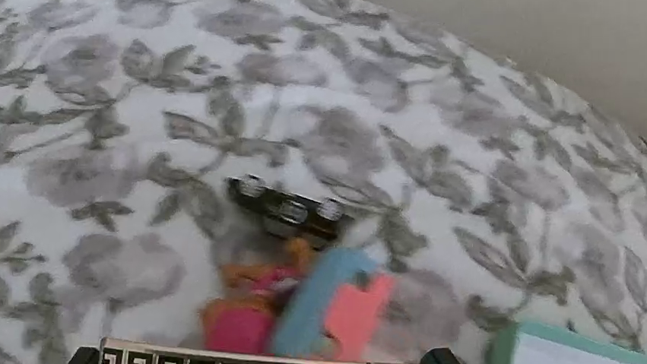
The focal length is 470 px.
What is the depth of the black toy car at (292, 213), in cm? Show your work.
Real size ≈ 6.5 cm
Endpoints: (228, 194), (343, 229)
Size in the image = √((343 - 228)² + (229 - 194)²) = 120 px
Depth = focal length · real size / size in the image = 470 · 6.5 / 120 = 25.5 cm
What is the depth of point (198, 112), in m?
0.314
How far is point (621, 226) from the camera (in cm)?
30.4
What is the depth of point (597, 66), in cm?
38.0
